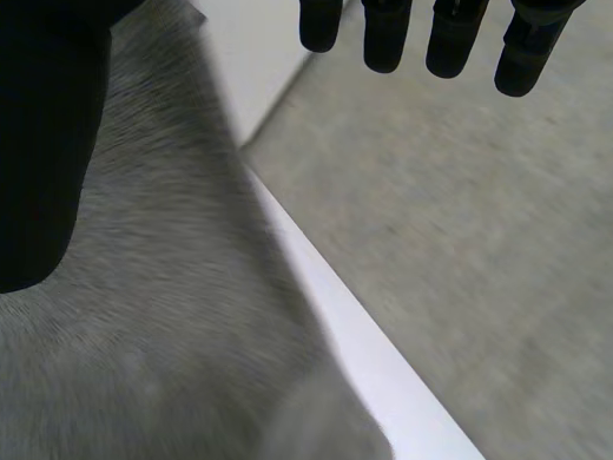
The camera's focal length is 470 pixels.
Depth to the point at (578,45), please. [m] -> about 0.534 m
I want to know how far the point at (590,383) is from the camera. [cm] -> about 44.2 cm
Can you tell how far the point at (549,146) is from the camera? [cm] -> about 52.6 cm
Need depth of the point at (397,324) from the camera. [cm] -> about 58.7 cm
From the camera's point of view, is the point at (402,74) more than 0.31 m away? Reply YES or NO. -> YES
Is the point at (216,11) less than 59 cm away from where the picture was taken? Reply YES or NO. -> NO
